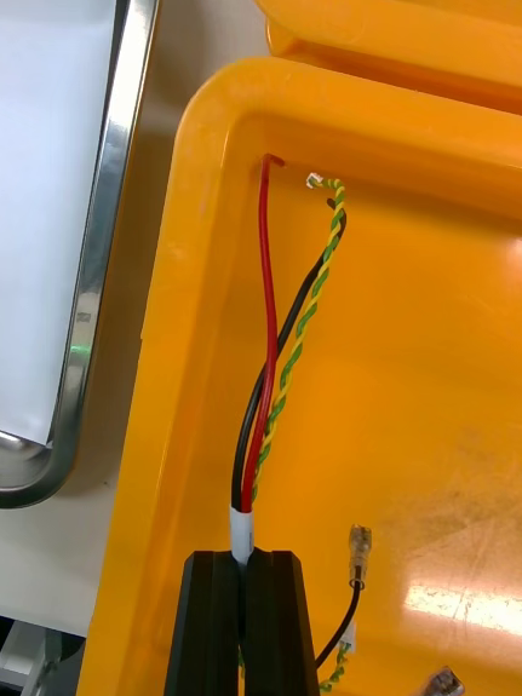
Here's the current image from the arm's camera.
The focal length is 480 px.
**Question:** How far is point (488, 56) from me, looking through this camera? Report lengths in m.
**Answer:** Approximately 0.136 m.

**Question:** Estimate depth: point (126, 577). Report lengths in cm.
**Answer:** I'd estimate 18.3 cm.

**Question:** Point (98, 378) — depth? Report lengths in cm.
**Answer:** It's 23.6 cm away.

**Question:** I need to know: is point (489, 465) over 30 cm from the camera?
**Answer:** No.

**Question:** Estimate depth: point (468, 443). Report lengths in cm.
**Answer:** It's about 23.5 cm away.

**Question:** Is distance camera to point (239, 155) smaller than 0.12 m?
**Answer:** No.

